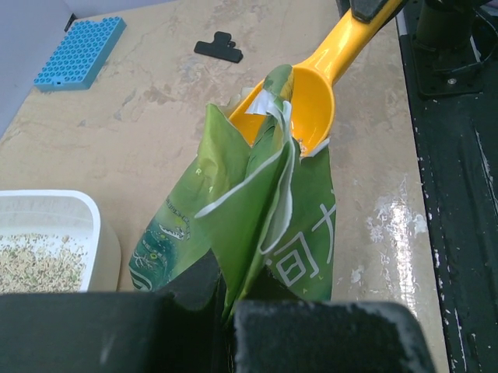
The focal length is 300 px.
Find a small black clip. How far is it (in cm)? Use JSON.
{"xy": [222, 48], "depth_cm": 51.9}
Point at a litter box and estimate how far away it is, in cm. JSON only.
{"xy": [59, 221], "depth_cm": 40.5}
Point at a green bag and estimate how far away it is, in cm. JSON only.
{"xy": [261, 219], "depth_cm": 8.2}
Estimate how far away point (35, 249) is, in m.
0.415
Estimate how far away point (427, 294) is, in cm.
28.3
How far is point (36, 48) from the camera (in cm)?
67.2
